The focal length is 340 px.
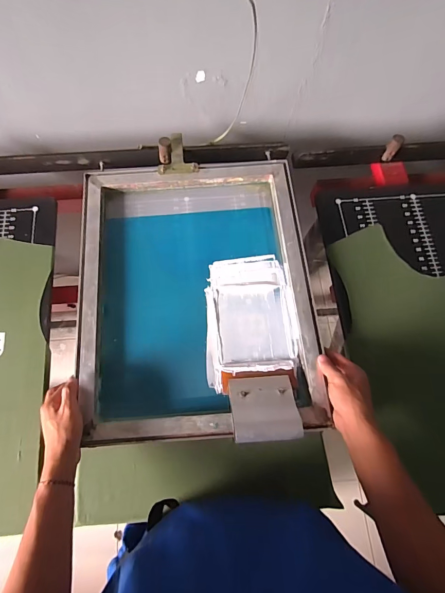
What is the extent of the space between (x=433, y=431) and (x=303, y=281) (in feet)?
1.17

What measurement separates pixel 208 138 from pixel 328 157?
283 millimetres

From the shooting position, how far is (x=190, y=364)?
602 mm

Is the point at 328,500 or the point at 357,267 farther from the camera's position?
the point at 357,267

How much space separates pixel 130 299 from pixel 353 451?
0.43m

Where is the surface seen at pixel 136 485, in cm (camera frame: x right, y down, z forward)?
(-14.3, 30.6, 55.4)

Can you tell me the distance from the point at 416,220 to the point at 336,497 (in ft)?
1.83

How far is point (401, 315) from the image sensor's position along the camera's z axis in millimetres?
713

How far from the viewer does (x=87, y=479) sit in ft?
1.80

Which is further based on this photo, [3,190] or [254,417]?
[3,190]

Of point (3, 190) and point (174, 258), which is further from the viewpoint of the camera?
point (3, 190)

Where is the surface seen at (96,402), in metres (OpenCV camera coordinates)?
(-0.213, 0.176, 0.561)

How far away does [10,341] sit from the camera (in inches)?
23.55

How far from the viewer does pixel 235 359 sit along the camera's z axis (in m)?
0.61

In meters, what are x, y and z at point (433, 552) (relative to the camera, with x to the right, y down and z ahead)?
(0.240, 0.294, 0.427)

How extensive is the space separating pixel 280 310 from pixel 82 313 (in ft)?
1.18

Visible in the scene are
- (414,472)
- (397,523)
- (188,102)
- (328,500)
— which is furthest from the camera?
(188,102)

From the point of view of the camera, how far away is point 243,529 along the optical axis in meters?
0.43

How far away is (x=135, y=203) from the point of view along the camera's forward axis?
69.8 centimetres

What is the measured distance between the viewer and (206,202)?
709 millimetres

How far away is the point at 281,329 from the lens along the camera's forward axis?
63.5 centimetres

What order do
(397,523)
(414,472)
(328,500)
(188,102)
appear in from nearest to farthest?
(397,523)
(328,500)
(414,472)
(188,102)

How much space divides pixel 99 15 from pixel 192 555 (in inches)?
31.66
